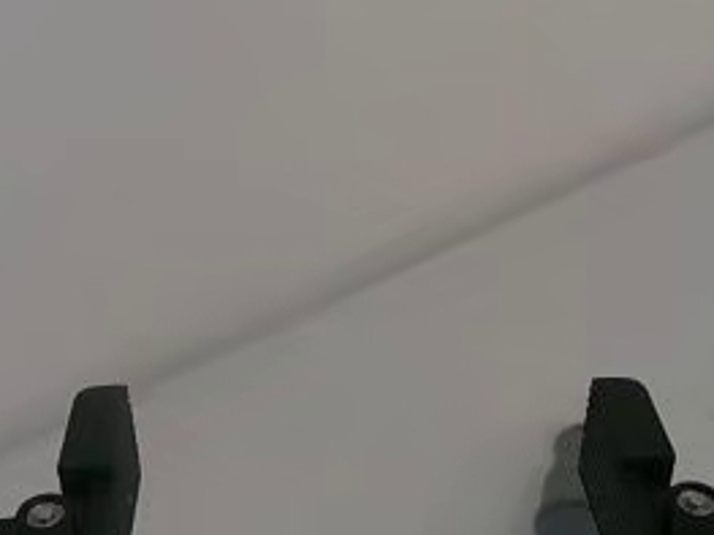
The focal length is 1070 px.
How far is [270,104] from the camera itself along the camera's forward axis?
379mm

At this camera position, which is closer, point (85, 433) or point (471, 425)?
point (85, 433)

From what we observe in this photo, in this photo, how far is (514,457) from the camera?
0.34 metres

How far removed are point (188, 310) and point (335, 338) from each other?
0.184 feet

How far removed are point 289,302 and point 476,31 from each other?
0.13m

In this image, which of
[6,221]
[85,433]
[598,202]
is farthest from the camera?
[598,202]

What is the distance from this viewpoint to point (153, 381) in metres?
0.39

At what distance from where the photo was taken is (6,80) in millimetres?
317

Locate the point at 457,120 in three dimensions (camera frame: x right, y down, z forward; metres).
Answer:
(0.040, -0.059, 0.437)

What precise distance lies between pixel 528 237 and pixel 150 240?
0.555ft

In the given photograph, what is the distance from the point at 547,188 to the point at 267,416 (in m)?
0.19

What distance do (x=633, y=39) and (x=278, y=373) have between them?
0.748 feet

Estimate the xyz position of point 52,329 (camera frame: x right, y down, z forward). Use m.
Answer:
(-0.104, 0.021, 0.360)

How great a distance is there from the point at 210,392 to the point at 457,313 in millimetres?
100

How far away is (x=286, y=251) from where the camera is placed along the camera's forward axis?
1.344ft

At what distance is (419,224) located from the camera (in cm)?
44.6

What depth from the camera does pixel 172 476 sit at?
34.4cm

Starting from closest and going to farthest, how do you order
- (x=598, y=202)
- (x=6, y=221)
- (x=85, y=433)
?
(x=85, y=433), (x=6, y=221), (x=598, y=202)

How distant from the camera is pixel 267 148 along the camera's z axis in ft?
1.26

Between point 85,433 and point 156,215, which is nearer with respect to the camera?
point 85,433

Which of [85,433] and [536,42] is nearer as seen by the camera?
[85,433]

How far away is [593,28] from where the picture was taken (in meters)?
0.47

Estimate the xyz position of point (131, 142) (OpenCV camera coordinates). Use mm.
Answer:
(-74, -41, 351)
